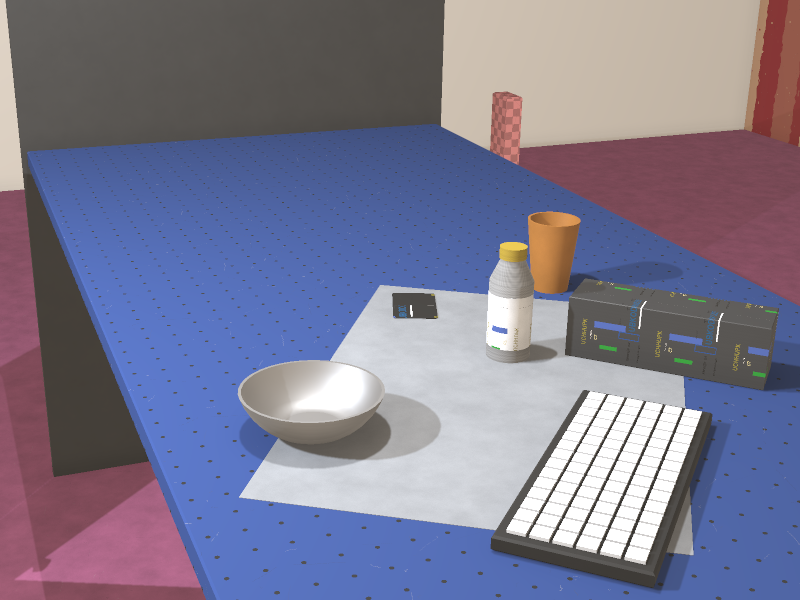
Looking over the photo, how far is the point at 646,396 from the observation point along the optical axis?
1.189 m

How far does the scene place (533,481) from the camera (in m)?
0.991

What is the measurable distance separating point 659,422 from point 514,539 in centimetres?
25.7

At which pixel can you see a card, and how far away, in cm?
[414, 306], 141.7 cm

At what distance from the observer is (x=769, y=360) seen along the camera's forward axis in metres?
1.226

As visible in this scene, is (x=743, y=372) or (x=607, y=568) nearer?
(x=607, y=568)

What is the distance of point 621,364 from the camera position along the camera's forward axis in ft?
4.139

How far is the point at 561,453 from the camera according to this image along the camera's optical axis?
1033mm

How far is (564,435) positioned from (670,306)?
25.1 centimetres

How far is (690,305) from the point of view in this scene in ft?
4.074

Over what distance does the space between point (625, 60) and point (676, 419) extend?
4.459 metres

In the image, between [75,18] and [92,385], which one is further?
[92,385]

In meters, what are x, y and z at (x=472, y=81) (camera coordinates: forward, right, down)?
(5.042, 0.319, -0.961)

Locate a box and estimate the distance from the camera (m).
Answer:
(672,332), 1.226 m

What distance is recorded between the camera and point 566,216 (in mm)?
1484

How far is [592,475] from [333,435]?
0.236m

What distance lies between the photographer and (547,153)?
5.160m

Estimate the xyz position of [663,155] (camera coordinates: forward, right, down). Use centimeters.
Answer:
(516.6, 118.8, -65.1)

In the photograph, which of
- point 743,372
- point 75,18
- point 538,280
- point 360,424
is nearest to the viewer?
point 360,424
